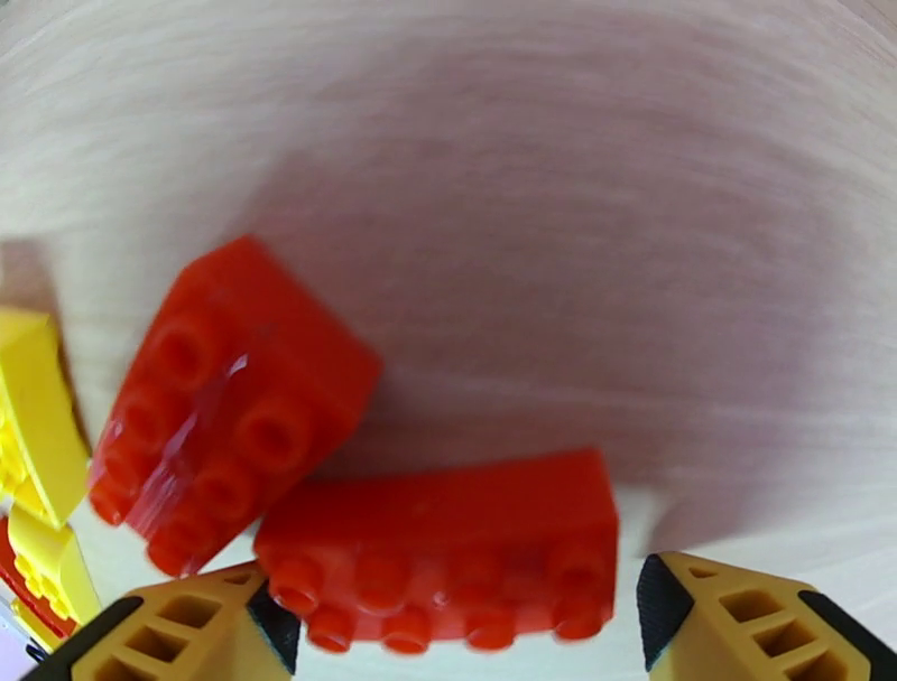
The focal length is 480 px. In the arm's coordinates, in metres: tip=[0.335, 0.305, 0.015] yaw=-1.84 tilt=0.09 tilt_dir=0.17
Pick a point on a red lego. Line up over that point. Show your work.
Red lego: at (247, 381)
Going straight down, the gripper lands at: (473, 585)
Gap right in the image ≈ -0.031 m
Gap up in the image ≈ 0.054 m
Image right, in the arm's axes = (cos(yaw), sin(yaw)) = (cos(-1.84), sin(-1.84)) = (-0.266, -0.964)
Image up, in the arm's axes = (-sin(yaw), cos(yaw)) = (0.964, -0.266)
Move = gap right · image right + gap up · image up = -0.031 · (-0.266, -0.964) + 0.054 · (0.964, -0.266) = (0.060, 0.016) m
Goal = tip + move = (0.335, 0.305) + (0.060, 0.016) = (0.395, 0.321) m
Length of the move = √(0.060² + 0.016²) = 0.062 m
Already lined up (within 0.02 m)? 0.062 ≥ 0.02, so no
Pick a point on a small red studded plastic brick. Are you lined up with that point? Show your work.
Small red studded plastic brick: at (483, 554)
Going straight down, the gripper lands at: (473, 585)
Gap right in the image ≈ 0.001 m
Gap up in the image ≈ 0.025 m
Image right, in the arm's axes = (cos(yaw), sin(yaw)) = (cos(-1.84), sin(-1.84)) = (-0.266, -0.964)
Image up, in the arm's axes = (-sin(yaw), cos(yaw)) = (0.964, -0.266)
Move = gap right · image right + gap up · image up = 0.001 · (-0.266, -0.964) + 0.025 · (0.964, -0.266) = (0.024, -0.008) m
Goal = tip + move = (0.335, 0.305) + (0.024, -0.008) = (0.359, 0.297) m
Length of the move = √(0.024² + (-0.008)²) = 0.025 m
Lined up (within 0.02 m)? 0.025 ≥ 0.02, so no
